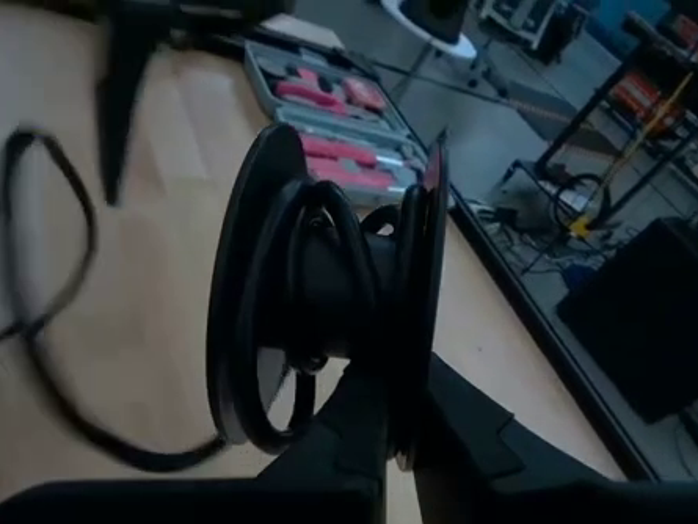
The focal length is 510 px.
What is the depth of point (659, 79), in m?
2.400
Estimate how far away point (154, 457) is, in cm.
27.3
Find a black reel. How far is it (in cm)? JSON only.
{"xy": [325, 276], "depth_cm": 10.9}
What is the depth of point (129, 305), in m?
0.326
